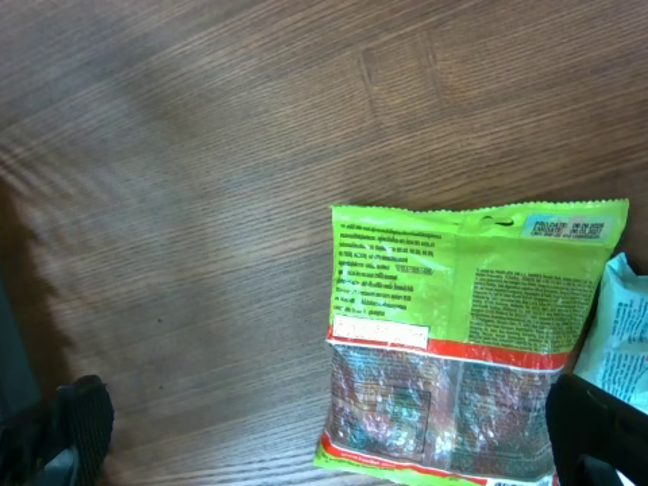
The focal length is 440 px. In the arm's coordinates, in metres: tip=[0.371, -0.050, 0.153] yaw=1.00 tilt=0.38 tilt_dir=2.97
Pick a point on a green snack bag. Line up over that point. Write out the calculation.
Green snack bag: pixel (463, 284)
Where the gripper would land: (371, 283)
Offset right in the image ≈ 0.047 m
Offset up in the image ≈ 0.001 m
Image right, in the arm's axes = (cos(yaw), sin(yaw)) = (cos(1.00), sin(1.00)) = (0.540, 0.841)
Image up, in the arm's axes = (-sin(yaw), cos(yaw)) = (-0.841, 0.540)
Move = offset right * image right + offset up * image up = 0.047 * (0.540, 0.841) + 0.001 * (-0.841, 0.540) = (0.025, 0.040) m
Goal = tip + move = (0.371, -0.050) + (0.025, 0.040) = (0.396, -0.010) m
Distance to move = sqrt(0.025^2 + 0.040^2) = 0.047 m
Lined up before the move (within 0.02 m)? 0.047 >= 0.02, so no
